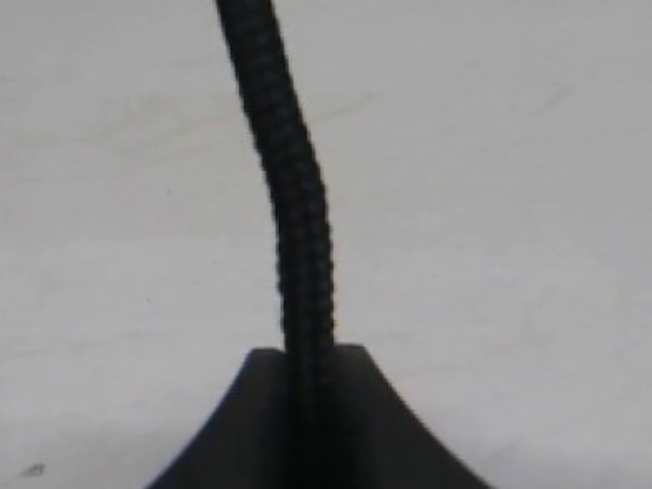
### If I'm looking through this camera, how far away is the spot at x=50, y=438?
6.4 in

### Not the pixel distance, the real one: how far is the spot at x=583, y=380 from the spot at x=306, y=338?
3.2 in

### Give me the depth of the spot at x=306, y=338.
4.4 in

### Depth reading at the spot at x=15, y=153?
7.2 in

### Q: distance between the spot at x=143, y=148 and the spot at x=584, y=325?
4.0 in

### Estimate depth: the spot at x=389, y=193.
7.1 in

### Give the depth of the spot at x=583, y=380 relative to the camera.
6.7 in

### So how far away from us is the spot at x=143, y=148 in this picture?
7.2 in

